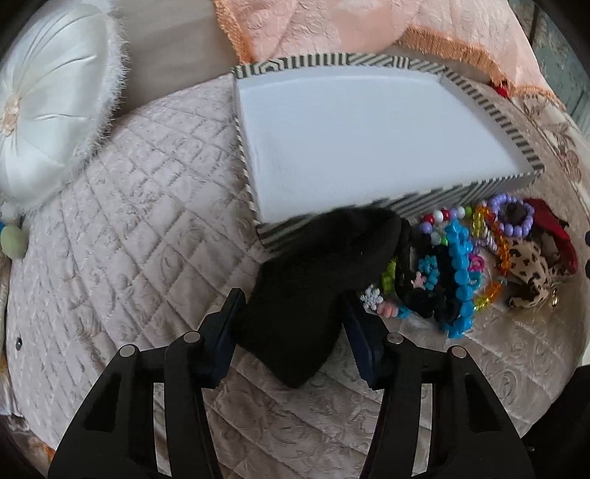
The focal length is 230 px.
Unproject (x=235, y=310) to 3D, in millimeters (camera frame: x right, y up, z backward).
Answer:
(-25, -30, -94)

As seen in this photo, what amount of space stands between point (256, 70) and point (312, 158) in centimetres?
15.6

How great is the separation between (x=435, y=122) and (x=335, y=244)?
221mm

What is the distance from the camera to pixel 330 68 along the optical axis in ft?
0.737

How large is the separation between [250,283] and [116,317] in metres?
0.113

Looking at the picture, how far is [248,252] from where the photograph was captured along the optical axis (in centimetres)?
14.5

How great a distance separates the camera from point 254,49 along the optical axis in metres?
0.259

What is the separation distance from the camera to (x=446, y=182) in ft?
0.511

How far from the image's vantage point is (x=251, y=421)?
3.77 inches

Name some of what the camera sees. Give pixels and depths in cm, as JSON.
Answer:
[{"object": "quilted bed", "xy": [129, 228], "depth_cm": 16.3}, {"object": "striped box", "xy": [406, 206], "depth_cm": 12.4}]

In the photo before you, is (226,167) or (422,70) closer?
(226,167)

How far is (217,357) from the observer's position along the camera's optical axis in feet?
0.217

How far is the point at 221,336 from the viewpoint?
77mm

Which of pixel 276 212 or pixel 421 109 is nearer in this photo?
pixel 276 212

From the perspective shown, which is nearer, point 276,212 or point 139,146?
point 276,212

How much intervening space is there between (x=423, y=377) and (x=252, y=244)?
0.122m

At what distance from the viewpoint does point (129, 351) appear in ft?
0.196

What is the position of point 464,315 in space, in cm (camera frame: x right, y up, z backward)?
(9.2, -3.9, -9.0)
